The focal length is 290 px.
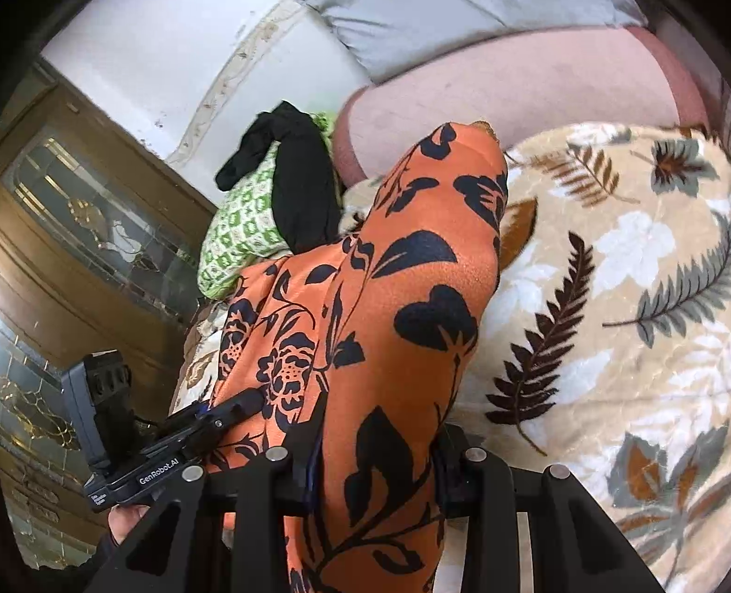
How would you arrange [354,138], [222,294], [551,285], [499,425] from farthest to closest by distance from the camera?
[222,294] > [354,138] > [551,285] > [499,425]

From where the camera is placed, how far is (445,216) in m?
0.080

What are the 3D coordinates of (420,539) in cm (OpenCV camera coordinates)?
(1.7, 7.5, 6.4)

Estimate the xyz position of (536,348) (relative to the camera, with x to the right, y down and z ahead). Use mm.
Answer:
(159, 45, 231)

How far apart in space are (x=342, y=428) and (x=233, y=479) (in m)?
0.038

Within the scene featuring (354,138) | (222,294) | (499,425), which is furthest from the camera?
(222,294)

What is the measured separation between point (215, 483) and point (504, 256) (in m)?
0.336

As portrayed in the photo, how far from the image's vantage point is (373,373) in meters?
0.071

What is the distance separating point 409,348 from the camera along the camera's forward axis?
7.0cm

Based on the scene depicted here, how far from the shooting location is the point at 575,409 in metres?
0.174

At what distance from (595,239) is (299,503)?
347mm

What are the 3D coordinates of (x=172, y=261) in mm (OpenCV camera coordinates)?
(-858, -175, 1068)

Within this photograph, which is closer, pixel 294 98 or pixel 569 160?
pixel 569 160

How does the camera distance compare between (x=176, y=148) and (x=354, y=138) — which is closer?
(x=354, y=138)

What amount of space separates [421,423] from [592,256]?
28.9 centimetres

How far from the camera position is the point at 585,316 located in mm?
212

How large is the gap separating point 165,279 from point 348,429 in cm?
131.5

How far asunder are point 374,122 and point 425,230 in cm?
52.8

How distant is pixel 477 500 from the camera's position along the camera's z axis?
57 millimetres

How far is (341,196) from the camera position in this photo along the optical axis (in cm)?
60.0

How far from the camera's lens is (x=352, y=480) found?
0.211ft

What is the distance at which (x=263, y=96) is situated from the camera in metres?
0.733
